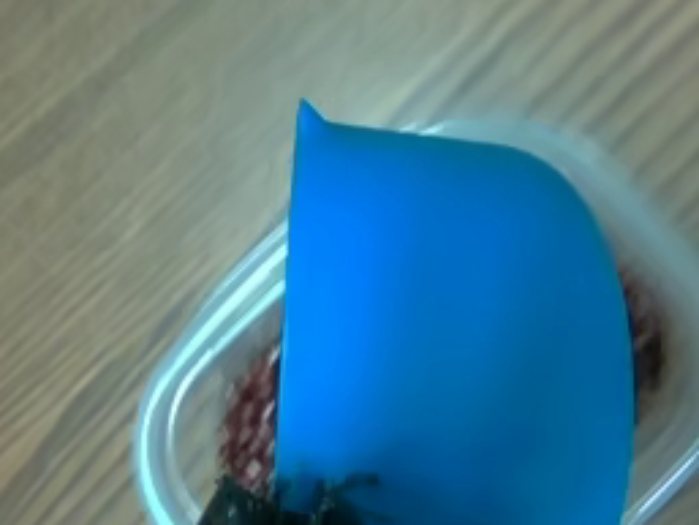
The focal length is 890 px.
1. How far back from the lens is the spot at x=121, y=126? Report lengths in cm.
about 33.5 centimeters
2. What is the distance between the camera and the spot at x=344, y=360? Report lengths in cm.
about 10.8 centimeters
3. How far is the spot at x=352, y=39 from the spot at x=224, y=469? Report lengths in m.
about 0.158 meters
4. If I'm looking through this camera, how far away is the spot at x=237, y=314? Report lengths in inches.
about 9.9 inches
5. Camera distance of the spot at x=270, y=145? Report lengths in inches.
about 12.8 inches
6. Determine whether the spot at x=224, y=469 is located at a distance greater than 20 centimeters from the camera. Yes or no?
yes
